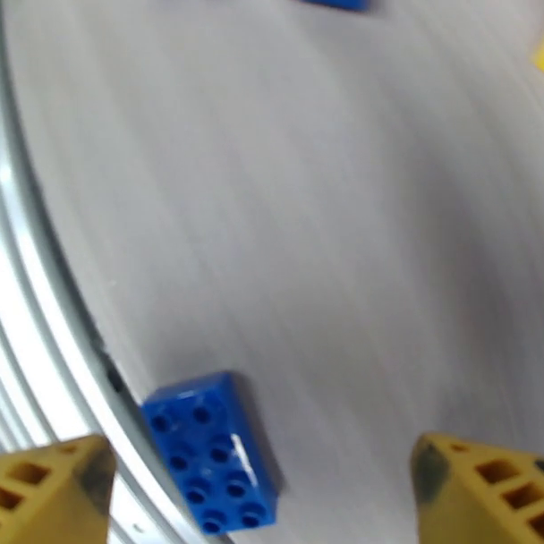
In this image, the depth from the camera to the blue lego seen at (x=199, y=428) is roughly 0.119 m.
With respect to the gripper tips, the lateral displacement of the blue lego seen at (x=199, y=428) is 0.025 m to the left.
